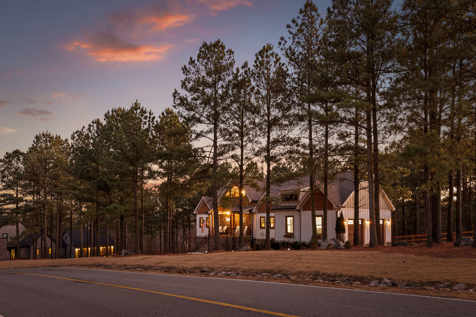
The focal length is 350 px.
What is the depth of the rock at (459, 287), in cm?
895.3
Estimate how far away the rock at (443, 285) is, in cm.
929.7
